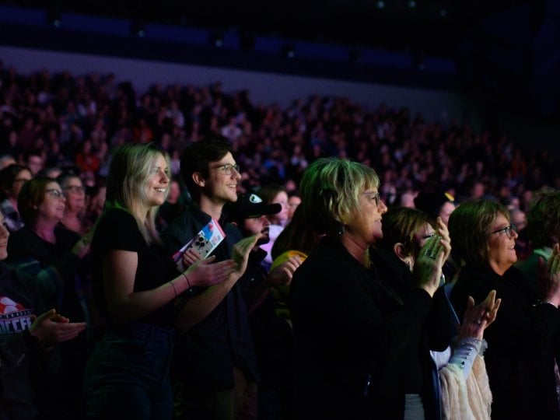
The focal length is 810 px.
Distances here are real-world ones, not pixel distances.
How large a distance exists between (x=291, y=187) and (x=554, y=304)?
543 cm

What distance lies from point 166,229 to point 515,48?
14734 mm

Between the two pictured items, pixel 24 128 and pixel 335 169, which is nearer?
pixel 335 169

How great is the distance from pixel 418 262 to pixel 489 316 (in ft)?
1.67

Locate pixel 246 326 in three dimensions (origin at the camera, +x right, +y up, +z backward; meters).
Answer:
(-0.12, -0.42, -2.94)

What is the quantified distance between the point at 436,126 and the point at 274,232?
42.4 ft

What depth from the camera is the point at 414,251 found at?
127 inches

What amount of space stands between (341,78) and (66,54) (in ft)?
19.1

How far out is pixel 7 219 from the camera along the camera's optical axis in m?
4.10

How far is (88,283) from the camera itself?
11.4ft

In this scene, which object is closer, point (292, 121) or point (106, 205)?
point (106, 205)

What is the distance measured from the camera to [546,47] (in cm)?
1542

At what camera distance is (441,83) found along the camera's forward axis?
1781 cm

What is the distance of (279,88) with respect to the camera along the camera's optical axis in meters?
16.2

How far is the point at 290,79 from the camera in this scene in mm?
16325

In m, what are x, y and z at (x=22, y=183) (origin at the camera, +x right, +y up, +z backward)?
(-1.38, 0.14, -4.25)

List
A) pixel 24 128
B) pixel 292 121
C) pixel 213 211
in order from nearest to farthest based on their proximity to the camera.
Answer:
pixel 213 211 < pixel 24 128 < pixel 292 121

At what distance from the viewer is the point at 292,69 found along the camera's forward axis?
53.3 ft

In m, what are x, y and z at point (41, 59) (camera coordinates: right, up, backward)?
(-4.07, 2.57, -13.55)

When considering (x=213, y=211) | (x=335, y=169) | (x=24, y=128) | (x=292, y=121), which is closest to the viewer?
(x=335, y=169)

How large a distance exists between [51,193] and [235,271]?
1546mm

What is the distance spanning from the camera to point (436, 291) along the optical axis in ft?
8.22
